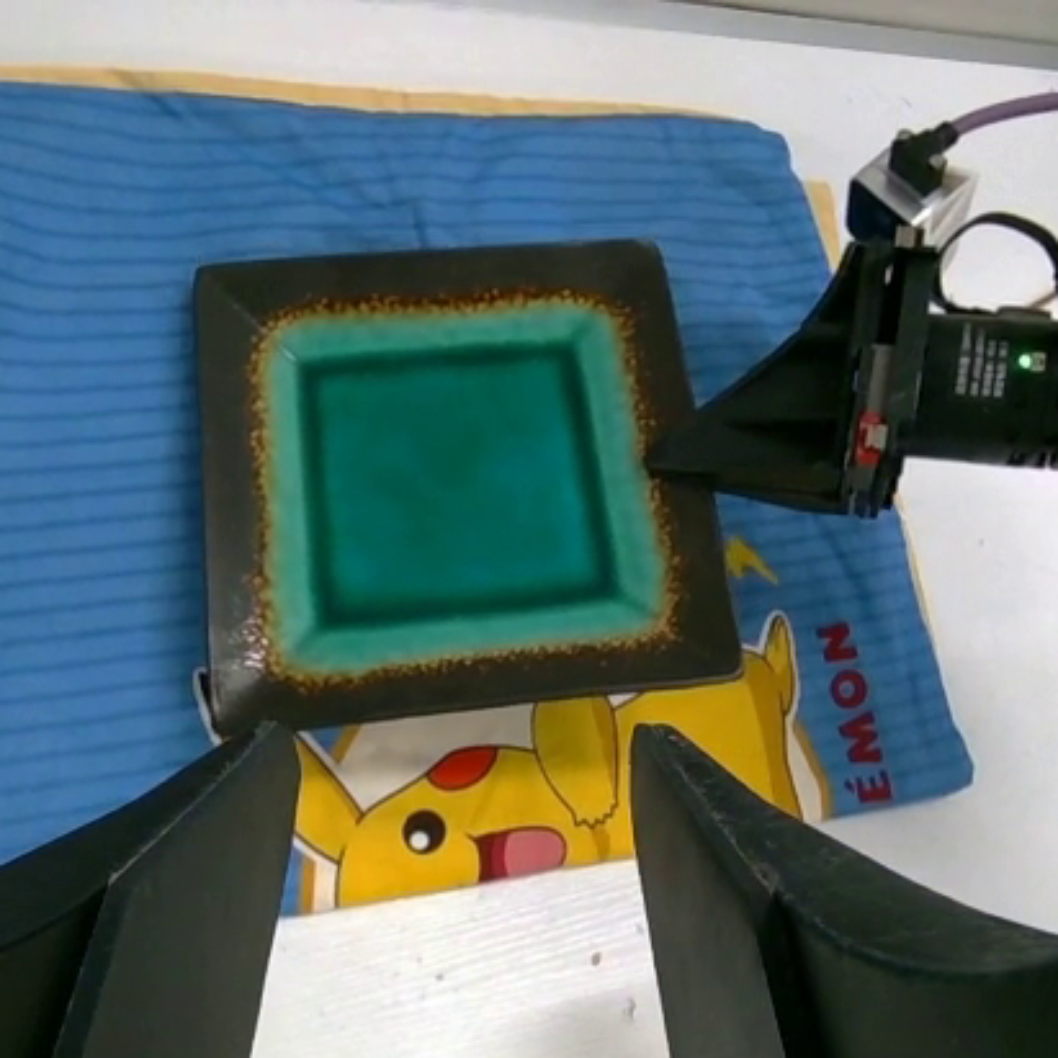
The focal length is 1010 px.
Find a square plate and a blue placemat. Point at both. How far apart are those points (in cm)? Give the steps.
Square plate: at (441, 529), depth: about 41.0 cm
Blue placemat: at (52, 217), depth: about 42.1 cm
Offset in the image plane: about 21.2 cm
Depth offset = 42.1 - 41.0 = 1.1 cm
Distance = sqrt(offset in the image plane^2 + depth offset^2) = sqrt(21.2^2 + 1.1^2) = 21.2 cm
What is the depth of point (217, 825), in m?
0.110
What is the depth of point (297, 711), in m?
0.383
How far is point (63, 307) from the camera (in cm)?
41.8
